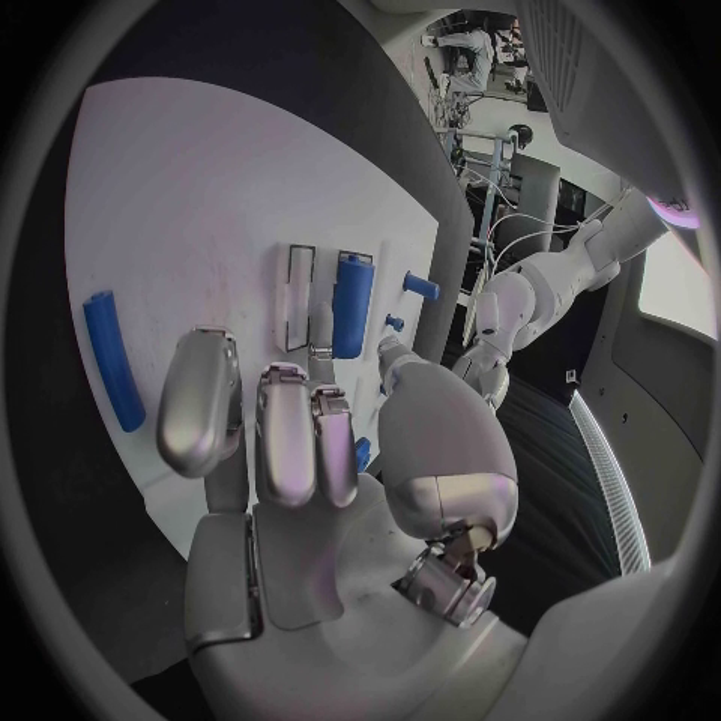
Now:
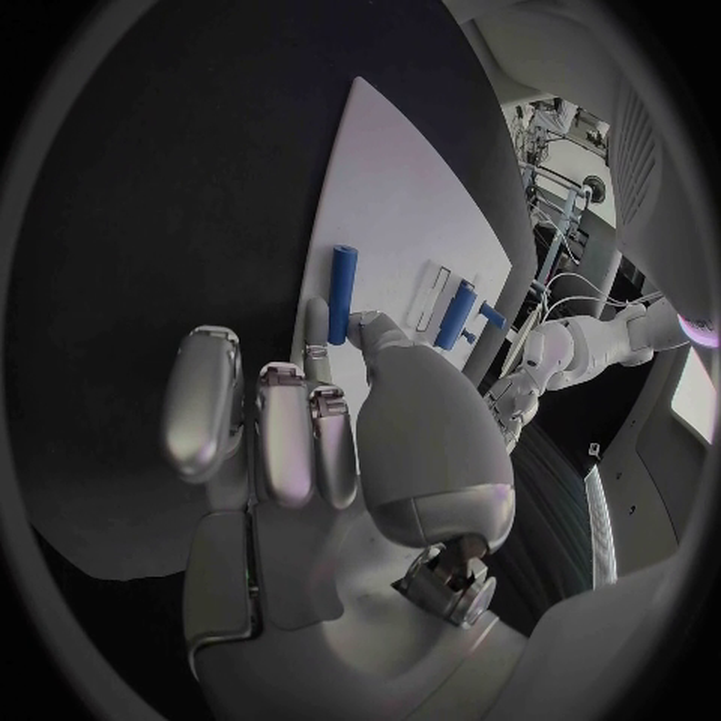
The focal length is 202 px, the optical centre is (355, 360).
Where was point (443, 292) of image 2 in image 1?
[315, 277]
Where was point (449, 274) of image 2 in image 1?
[317, 252]
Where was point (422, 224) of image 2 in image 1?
[242, 199]
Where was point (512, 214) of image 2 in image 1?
[421, 158]
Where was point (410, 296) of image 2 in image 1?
[265, 307]
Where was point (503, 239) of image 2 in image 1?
[416, 191]
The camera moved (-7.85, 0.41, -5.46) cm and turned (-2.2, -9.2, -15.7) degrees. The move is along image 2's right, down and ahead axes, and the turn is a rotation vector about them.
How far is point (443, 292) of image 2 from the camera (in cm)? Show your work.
Same point in image 1: (315, 277)
Lens distortion: too large to triangulate
Depth by eye ≈ 18.2 cm
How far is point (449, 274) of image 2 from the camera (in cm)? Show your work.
Same point in image 1: (317, 252)
Lens distortion: too large to triangulate
Depth by eye ≈ 17.2 cm
